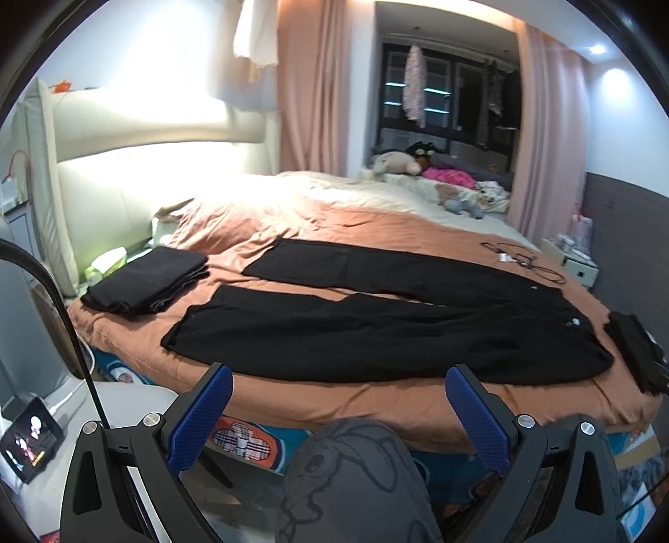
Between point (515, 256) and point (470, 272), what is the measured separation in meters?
0.393

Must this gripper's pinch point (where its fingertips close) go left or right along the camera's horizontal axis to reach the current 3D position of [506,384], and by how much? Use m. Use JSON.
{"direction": "right", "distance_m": 0.269}

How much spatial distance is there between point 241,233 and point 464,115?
2.518m

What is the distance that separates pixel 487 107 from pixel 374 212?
5.162 ft

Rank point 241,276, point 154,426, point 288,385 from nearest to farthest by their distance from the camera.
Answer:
1. point 154,426
2. point 288,385
3. point 241,276

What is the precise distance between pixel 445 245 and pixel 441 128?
77.36 inches

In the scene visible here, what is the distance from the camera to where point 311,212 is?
1.039 metres

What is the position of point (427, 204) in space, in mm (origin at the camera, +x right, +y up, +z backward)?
(556, 518, -1436)

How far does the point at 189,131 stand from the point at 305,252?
0.843 m

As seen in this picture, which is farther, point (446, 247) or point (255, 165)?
point (255, 165)

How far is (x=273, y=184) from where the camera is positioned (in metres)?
1.079

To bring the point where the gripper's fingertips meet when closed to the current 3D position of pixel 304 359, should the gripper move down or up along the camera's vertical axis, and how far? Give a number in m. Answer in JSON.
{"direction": "down", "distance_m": 0.064}

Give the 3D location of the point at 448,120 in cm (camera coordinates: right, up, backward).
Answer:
(113.3, 168.8, -198.4)

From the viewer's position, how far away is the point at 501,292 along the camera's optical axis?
574 mm

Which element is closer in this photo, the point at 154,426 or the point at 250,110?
the point at 154,426

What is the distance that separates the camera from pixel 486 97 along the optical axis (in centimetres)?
138.9

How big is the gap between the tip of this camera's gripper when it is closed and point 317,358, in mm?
238

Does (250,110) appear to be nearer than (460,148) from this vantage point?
Yes

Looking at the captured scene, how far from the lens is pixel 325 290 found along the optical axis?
56.6 cm

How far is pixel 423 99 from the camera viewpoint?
5.371 feet

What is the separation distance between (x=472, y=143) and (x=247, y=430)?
9.315ft

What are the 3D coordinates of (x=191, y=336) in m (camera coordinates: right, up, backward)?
(-0.233, -0.076, -0.366)

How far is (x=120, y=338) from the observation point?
1.121ft

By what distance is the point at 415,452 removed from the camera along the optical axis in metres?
0.305

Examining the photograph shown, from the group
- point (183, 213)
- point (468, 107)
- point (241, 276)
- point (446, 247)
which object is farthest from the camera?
point (468, 107)

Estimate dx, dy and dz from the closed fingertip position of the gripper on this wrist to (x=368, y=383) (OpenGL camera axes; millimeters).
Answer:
(45, -93, -201)

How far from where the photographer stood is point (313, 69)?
1346mm
